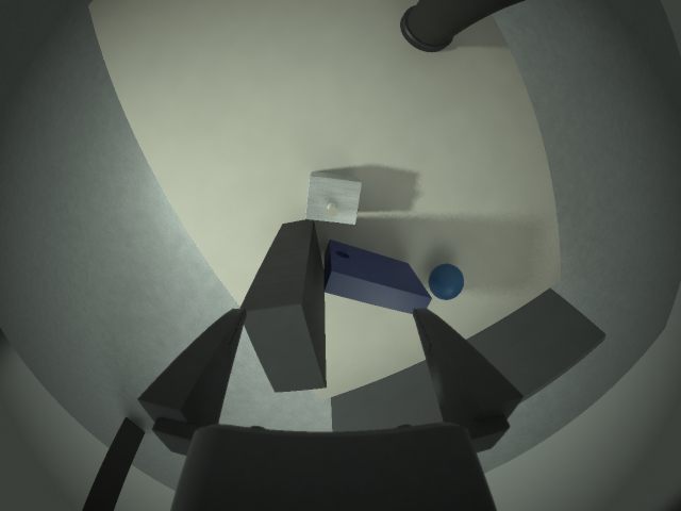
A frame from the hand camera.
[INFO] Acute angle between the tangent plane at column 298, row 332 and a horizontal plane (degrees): 0
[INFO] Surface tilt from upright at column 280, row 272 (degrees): 0
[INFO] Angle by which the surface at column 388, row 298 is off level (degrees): 0
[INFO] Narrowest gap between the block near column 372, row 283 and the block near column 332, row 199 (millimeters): 50
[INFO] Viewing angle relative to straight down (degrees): 23
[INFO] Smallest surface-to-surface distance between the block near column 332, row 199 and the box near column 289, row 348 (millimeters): 16
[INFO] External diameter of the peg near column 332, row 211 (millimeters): 13
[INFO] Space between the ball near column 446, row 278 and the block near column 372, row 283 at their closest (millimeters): 38
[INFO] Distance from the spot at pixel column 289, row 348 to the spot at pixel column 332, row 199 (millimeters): 208
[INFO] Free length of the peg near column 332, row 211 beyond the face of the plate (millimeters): 25
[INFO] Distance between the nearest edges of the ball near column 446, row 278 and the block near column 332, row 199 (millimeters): 178
